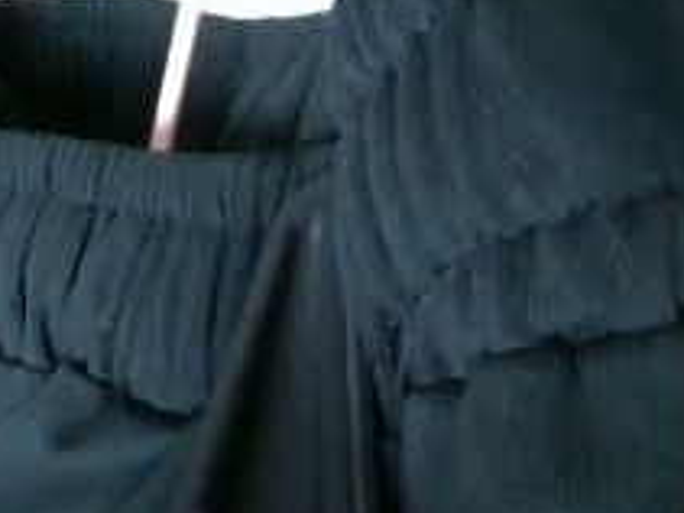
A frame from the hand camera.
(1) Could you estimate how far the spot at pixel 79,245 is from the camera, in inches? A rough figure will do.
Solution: I'd say 7 inches.
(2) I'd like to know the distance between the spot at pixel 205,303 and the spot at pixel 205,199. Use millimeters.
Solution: Looks like 16 millimeters.
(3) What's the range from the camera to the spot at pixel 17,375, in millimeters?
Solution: Its depth is about 180 millimeters.
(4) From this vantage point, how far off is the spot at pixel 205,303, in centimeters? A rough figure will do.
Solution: It's 16 centimeters away.
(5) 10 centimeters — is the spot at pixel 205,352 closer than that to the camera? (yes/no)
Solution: no
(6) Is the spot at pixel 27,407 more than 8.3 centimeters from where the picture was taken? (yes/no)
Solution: yes
